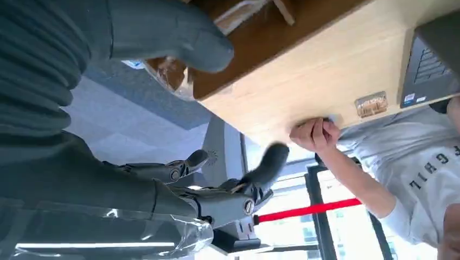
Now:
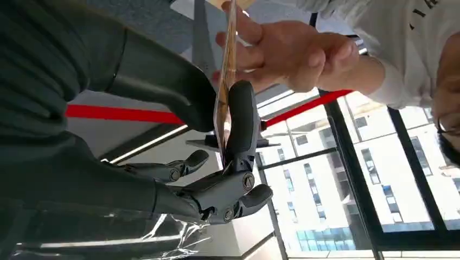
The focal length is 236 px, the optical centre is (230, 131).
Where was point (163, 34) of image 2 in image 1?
[178, 112]
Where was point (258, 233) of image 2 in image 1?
out of view
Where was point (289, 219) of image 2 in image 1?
out of view
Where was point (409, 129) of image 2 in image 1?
[389, 241]
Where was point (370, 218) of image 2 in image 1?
out of view
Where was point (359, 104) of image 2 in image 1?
hidden
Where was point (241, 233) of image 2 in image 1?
out of view
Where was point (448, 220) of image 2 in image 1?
out of view
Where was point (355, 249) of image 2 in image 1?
out of view
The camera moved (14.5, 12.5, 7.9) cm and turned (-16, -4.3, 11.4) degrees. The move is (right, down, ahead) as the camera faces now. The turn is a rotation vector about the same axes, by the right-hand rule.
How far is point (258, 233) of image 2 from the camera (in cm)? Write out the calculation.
Same point in image 1: out of view, so can't triangulate
Estimated depth ≈ 344.9 cm
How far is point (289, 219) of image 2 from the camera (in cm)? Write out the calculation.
Same point in image 1: out of view, so can't triangulate
Estimated depth ≈ 377.4 cm
